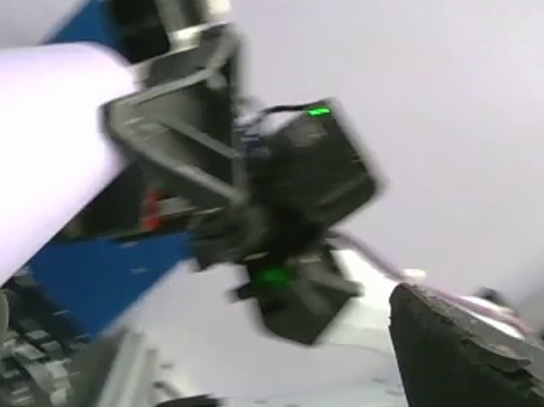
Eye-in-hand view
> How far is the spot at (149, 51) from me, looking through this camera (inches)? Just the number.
15.3
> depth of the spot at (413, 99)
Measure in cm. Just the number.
79.0
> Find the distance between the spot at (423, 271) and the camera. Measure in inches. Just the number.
33.7
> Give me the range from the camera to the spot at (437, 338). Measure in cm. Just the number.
12.5
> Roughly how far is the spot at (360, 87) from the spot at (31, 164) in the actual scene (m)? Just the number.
0.619
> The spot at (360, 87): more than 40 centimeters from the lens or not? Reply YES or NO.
YES
